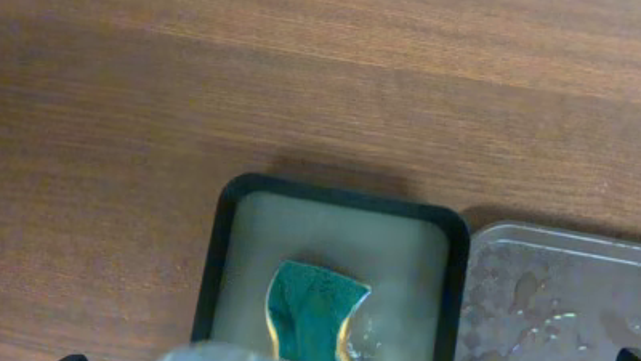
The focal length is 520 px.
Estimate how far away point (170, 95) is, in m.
0.44
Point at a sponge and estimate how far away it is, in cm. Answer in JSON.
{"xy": [314, 297], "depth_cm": 38.2}
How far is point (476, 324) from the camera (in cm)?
41.7
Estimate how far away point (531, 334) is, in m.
0.42
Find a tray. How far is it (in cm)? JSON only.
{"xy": [574, 297], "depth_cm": 42.5}
